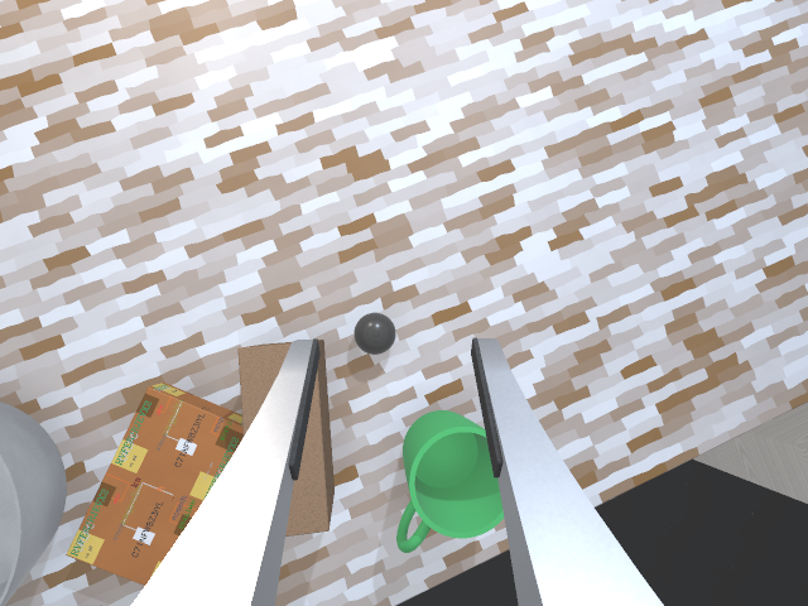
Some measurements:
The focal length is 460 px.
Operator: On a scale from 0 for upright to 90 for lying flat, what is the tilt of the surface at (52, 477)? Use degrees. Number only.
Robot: 15
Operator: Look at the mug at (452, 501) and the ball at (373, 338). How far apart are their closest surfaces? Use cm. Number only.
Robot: 7.9
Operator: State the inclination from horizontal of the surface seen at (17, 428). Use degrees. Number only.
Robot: 76
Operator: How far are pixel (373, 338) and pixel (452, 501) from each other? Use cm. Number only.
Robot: 17.7
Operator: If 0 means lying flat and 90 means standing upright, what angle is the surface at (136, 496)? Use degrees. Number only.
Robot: 0
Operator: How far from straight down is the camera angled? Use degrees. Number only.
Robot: 7
